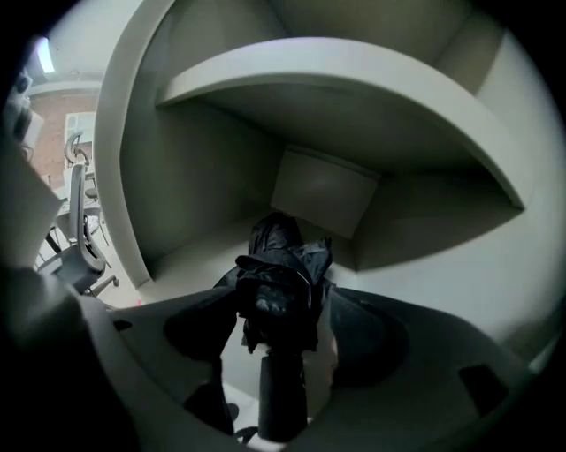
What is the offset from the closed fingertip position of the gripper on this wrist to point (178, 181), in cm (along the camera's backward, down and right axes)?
(-3.1, -10.7, -12.4)

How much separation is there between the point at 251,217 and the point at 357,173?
31.0 cm

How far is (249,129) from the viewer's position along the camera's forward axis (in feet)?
0.690

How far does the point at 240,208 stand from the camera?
294mm

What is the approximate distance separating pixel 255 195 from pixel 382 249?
296mm

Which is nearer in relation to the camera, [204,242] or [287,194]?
[204,242]

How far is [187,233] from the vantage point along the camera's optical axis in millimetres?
180

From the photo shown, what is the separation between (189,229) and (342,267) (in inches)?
11.45

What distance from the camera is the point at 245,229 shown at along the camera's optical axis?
0.284m

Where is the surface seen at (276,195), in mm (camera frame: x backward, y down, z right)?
(-428, -95, -22)

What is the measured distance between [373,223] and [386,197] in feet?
0.206

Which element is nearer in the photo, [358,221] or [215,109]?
[215,109]

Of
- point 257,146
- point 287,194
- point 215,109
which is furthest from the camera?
point 287,194

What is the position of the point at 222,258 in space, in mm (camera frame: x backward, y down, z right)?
(-192, 52, -93)

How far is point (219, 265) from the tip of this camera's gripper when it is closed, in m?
0.111

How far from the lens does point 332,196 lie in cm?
36.6

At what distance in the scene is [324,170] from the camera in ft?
1.157

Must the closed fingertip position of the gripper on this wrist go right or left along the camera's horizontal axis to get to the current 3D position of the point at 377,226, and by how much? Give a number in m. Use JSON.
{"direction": "right", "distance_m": 0.198}

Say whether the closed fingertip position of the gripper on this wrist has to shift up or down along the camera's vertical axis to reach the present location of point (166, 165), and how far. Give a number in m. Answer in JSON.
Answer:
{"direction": "up", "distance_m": 0.120}

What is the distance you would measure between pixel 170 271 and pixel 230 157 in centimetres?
19.6

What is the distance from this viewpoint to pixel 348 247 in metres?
0.343

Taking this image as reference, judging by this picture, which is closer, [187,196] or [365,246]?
[187,196]

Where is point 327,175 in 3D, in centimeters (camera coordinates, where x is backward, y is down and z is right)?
(-35.3, -13.9, 12.5)

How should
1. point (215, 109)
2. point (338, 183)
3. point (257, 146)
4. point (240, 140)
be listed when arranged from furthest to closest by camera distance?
point (338, 183), point (257, 146), point (240, 140), point (215, 109)

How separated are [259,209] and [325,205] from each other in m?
0.192

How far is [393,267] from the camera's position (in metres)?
0.140

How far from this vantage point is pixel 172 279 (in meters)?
0.131
